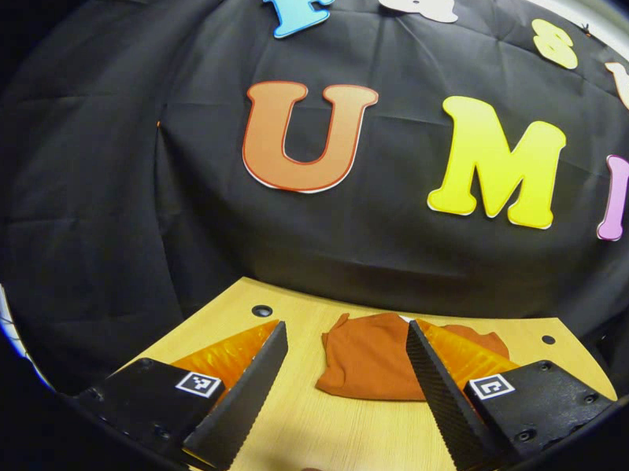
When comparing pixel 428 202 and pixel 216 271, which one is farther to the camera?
pixel 216 271

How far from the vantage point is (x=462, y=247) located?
508 mm

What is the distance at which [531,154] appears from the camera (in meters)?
0.386

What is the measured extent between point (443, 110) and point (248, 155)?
18.66 inches

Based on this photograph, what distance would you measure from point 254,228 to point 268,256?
0.102m

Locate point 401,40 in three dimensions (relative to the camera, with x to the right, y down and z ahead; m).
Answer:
(0.188, -0.544, 0.409)

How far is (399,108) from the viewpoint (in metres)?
0.461

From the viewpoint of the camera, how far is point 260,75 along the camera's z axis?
1.714 ft

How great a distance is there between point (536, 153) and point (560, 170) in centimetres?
9.0

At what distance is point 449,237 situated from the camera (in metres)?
0.509

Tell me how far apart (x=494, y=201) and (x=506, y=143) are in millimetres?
159

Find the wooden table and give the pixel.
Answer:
(357,436)

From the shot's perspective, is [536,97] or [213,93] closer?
[536,97]

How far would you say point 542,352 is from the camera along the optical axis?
1.291 feet

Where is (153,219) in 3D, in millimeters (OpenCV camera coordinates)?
(-512, -46, 678)

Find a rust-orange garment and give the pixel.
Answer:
[368, 362]

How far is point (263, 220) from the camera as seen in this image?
622 mm

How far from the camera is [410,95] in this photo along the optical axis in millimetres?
445

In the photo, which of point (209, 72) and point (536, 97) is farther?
point (209, 72)
